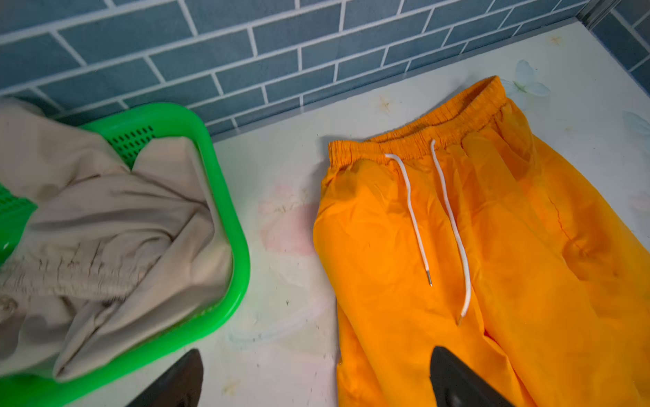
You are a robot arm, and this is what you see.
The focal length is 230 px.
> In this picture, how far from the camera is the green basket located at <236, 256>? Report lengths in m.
The green basket located at <236, 256> sits about 0.232 m away.
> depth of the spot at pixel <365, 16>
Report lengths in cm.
Roughly 34.1 cm.
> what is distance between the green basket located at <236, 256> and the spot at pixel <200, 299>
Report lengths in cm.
Just about 6.4 cm.
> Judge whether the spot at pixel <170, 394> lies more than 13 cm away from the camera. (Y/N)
N
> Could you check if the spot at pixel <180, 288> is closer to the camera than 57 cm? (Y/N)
Y
